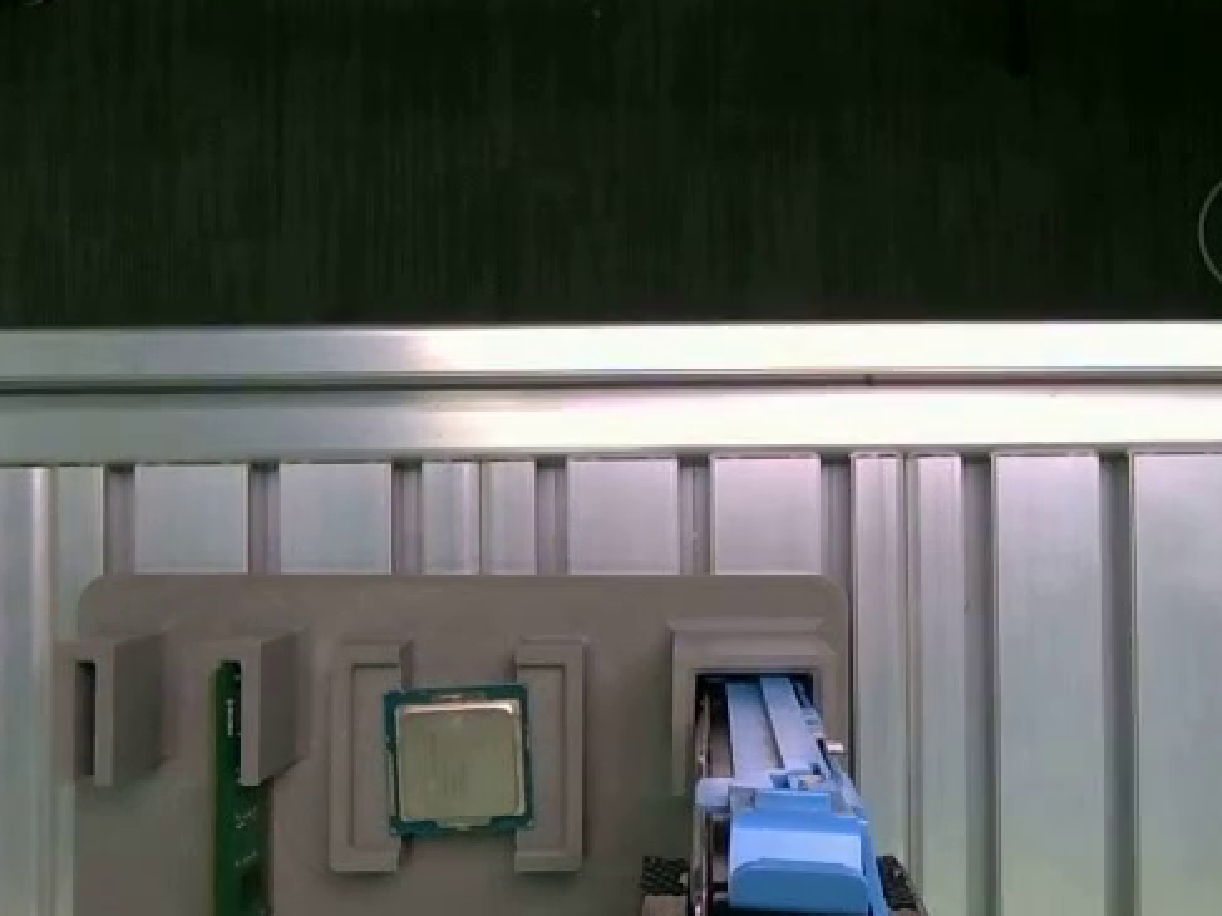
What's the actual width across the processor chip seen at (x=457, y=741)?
3.5 centimeters
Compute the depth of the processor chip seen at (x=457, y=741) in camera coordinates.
25.4 centimeters
